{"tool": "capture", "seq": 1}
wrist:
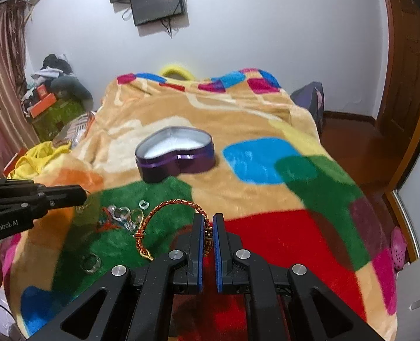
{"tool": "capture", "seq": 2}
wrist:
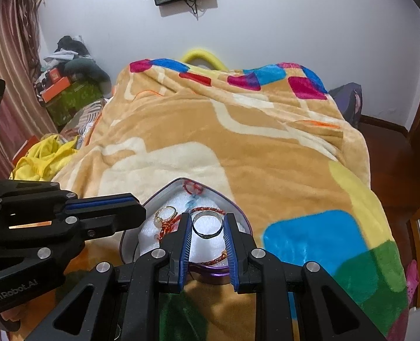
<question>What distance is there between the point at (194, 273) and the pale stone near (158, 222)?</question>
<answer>2.3 in</answer>
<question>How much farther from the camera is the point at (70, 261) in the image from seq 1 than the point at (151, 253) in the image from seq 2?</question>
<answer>1.9 in</answer>
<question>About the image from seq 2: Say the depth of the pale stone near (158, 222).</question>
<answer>5.9 in</answer>
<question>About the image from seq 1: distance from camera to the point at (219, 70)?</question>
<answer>51.0 in</answer>
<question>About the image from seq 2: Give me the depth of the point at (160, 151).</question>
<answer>9.5 in</answer>
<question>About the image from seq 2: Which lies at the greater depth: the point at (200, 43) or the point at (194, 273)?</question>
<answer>the point at (200, 43)</answer>
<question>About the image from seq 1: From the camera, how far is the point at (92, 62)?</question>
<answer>47.2 in</answer>
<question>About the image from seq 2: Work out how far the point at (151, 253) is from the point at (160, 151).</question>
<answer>7.2 in</answer>
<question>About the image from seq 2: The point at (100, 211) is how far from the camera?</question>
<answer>3.5 in</answer>
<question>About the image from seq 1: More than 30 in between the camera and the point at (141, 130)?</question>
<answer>no</answer>
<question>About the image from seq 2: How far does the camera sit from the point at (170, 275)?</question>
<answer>2.6 in</answer>
